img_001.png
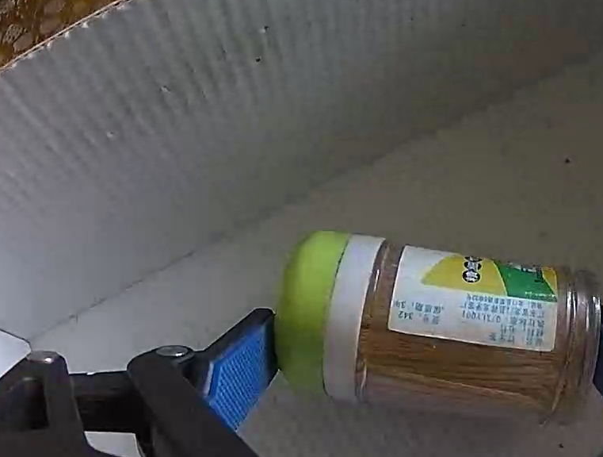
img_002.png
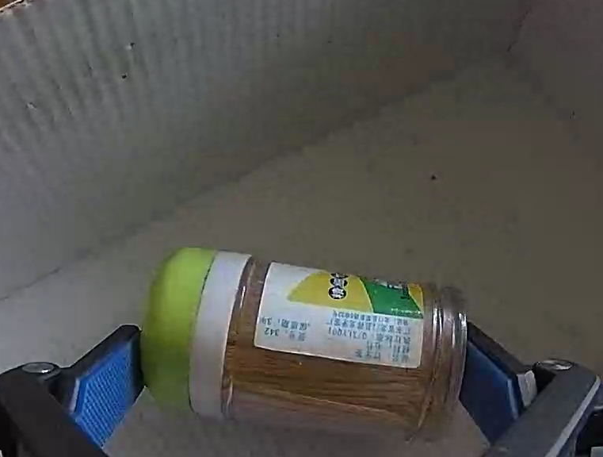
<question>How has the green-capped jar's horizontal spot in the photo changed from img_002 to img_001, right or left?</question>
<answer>Right.</answer>
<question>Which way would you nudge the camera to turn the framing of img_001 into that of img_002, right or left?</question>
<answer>Right.</answer>
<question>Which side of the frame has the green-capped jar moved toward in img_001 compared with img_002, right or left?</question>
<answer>Right.</answer>
